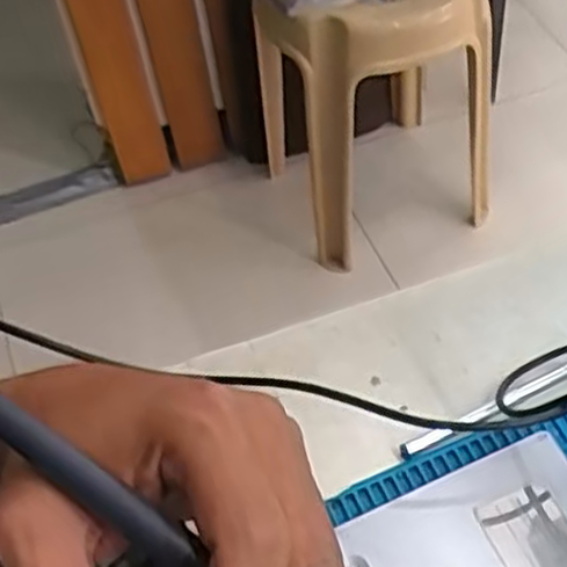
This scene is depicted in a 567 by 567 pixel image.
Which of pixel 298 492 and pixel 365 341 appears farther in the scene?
pixel 365 341

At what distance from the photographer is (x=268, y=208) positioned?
1678 mm

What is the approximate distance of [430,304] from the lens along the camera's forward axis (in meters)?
0.463

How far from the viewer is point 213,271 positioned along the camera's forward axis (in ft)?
5.722

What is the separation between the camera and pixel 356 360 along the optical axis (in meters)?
0.447

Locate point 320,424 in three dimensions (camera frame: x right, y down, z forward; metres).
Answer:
(0.018, 0.068, 0.416)

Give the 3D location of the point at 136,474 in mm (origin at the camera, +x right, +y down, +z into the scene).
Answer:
(-44, 58, 269)

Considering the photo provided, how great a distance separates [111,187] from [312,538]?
152.1 centimetres

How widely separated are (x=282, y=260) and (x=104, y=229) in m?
0.331

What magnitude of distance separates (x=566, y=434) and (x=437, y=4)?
90.2 centimetres

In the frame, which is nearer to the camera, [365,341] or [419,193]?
[365,341]

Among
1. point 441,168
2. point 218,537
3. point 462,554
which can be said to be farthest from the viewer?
point 441,168

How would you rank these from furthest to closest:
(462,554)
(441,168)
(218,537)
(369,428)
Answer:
(441,168), (369,428), (462,554), (218,537)

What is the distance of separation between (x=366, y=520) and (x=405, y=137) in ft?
4.287

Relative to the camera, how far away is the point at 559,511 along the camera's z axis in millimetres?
364

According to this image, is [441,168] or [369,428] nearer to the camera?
[369,428]

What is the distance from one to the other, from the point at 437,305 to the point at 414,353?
0.032 meters

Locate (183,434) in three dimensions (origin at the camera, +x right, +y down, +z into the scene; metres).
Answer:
(-0.029, 0.045, 0.261)

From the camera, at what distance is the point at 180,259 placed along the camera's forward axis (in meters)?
1.741

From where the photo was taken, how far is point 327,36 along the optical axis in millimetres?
1169

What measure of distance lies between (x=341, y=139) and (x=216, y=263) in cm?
49.6

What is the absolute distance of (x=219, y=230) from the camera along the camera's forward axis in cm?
171.1

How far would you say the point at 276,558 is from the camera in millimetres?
238
